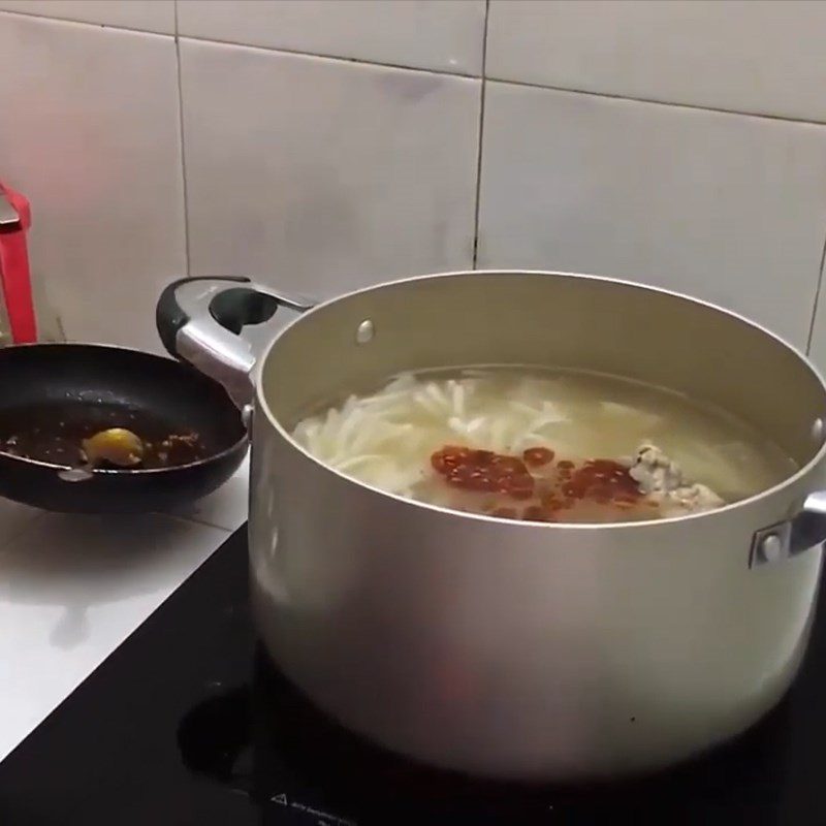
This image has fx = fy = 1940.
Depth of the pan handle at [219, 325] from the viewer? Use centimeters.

88.4

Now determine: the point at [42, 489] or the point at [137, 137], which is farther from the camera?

point at [137, 137]

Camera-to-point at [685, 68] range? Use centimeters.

93.1

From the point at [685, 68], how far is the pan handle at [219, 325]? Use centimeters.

25.6

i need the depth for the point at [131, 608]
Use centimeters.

89.8

